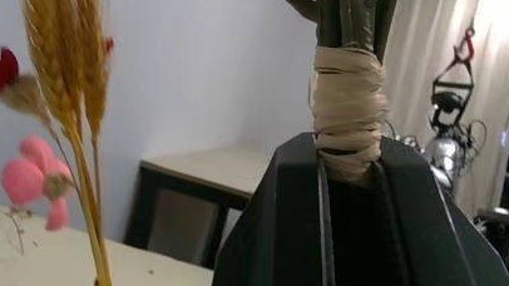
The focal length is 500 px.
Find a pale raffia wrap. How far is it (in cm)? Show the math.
Location: (350, 105)
Edges: (346, 180), (352, 47)
Span in pixels = sqrt((352 - 346)**2 + (180 - 47)**2) = 133 px
Physical span ~ 2.1 cm
Depth = focal length * physical span / span in pixels = 500 * 2.1 / 133 = 7.9 cm
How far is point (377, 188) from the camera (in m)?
0.074
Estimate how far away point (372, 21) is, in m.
0.080
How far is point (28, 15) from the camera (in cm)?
23.2
